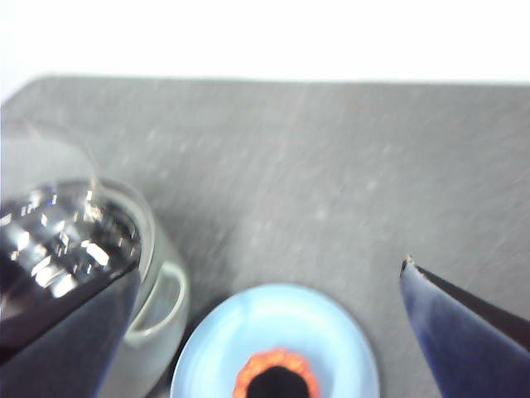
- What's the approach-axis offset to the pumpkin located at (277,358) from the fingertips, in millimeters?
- Roughly 150 millimeters.
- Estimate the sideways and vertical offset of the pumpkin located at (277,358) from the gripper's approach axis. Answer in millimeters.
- Right: 5 millimeters / down: 188 millimeters.
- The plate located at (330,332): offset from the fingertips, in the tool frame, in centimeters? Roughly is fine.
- Right: 6 centimeters / down: 21 centimeters / forward: 21 centimeters.
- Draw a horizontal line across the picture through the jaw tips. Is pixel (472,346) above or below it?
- Below.
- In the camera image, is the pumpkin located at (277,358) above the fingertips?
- No.
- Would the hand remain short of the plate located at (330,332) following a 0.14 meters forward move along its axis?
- Yes.
